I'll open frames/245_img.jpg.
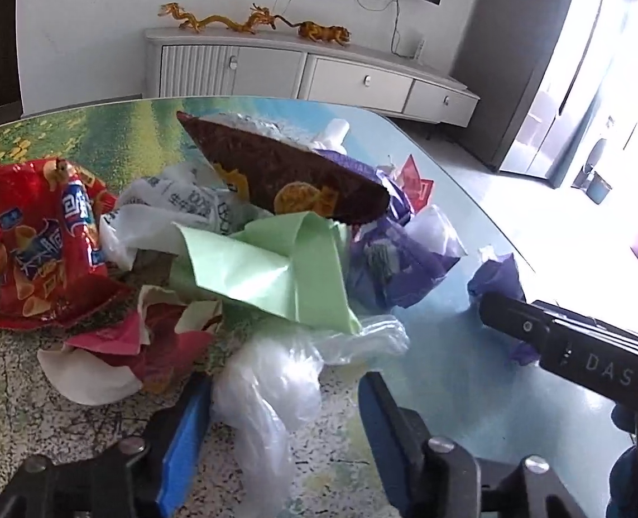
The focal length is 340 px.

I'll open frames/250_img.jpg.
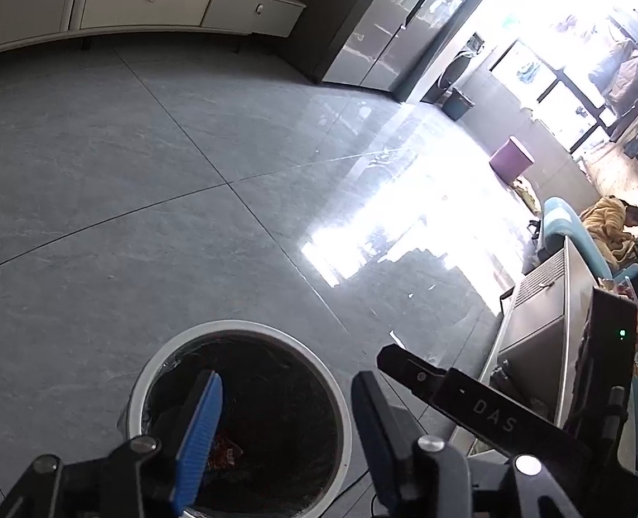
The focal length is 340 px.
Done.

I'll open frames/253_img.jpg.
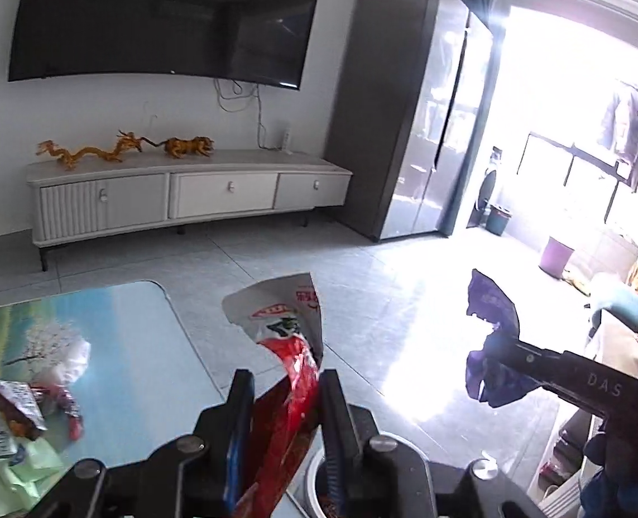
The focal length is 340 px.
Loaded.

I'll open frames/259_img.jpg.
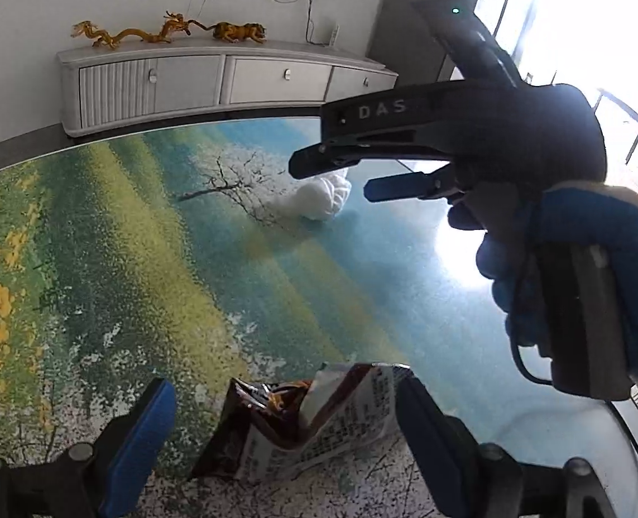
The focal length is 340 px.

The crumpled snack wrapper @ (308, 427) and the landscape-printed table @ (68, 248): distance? 17.5 cm
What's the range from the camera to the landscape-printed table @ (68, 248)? 16.8 cm
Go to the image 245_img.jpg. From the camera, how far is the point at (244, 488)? 10.1 cm
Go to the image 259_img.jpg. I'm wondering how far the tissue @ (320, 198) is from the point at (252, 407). 15.5 cm
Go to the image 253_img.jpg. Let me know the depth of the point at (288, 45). 169.7 cm
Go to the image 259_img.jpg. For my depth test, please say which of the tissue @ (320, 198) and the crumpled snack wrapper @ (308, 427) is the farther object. the tissue
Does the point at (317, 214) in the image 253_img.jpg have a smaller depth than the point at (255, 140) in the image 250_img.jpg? no
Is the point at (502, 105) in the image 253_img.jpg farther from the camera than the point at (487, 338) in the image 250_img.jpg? yes
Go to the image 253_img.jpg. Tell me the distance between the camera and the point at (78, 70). 104.1 cm
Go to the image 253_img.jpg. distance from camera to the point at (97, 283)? 116.5 cm
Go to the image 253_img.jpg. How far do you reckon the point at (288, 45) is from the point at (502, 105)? 199.2 cm
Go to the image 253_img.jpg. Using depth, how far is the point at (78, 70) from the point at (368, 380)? 171.5 cm
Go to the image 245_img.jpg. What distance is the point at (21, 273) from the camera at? 11.2 cm
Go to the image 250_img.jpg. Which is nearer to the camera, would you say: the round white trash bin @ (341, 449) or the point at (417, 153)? the round white trash bin @ (341, 449)
